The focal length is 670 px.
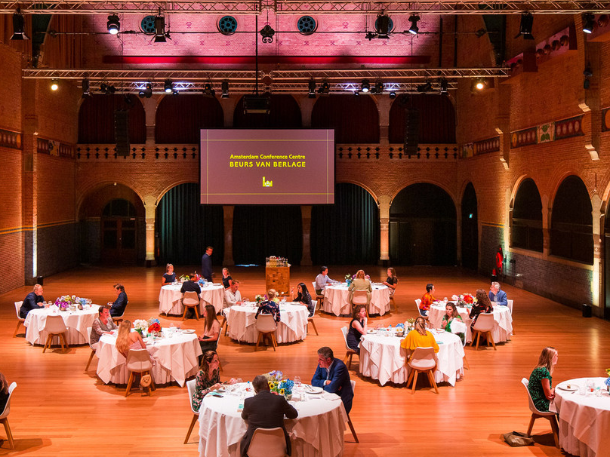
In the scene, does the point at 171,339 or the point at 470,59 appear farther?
the point at 470,59

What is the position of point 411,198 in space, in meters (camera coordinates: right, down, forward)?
(3.91, -1.12, 24.93)

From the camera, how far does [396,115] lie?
79.4 feet

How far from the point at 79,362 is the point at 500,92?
1413cm

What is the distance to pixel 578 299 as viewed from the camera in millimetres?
15361

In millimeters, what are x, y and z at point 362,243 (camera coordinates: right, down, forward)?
(2115, 562, 24840)

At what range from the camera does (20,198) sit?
59.0 ft

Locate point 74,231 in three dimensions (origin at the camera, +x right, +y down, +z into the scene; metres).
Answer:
(-8.18, 0.09, 23.18)

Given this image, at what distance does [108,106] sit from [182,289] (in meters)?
12.6

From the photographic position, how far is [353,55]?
2334cm

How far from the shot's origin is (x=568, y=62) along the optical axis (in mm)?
15303

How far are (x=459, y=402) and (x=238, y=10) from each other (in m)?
7.99

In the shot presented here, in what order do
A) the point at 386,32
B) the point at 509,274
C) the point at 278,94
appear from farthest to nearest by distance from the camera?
the point at 278,94
the point at 509,274
the point at 386,32

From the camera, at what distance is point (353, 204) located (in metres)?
24.6

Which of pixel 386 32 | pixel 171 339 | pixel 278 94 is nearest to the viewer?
pixel 171 339

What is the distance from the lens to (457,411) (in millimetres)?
8467

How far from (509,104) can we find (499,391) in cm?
1201

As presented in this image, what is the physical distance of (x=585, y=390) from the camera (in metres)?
7.15

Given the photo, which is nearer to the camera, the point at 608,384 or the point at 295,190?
the point at 608,384

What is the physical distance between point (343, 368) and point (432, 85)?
16.7 m

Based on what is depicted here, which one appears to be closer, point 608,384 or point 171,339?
point 608,384

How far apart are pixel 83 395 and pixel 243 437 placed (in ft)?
11.9

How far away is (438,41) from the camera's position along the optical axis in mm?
23471
